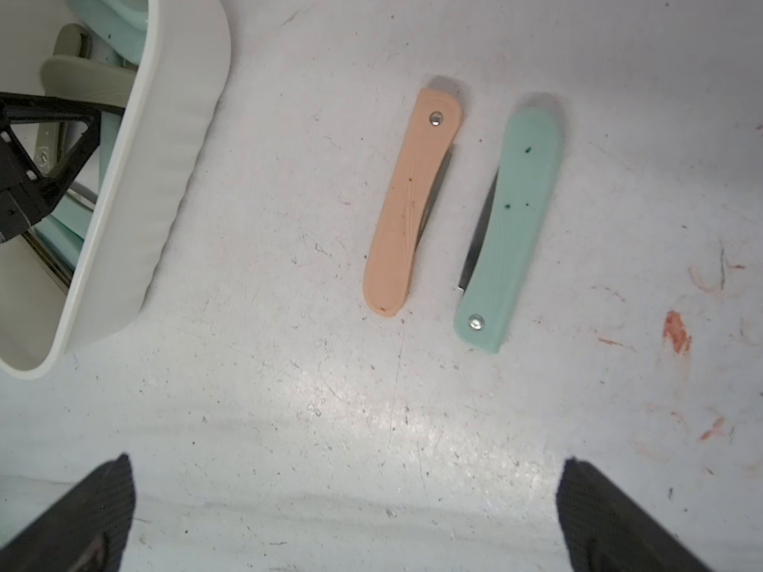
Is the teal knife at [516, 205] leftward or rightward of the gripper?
Right.

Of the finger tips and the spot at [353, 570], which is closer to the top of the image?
The finger tips.

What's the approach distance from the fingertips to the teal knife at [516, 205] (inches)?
4.1in.

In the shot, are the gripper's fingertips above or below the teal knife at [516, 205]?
Below.

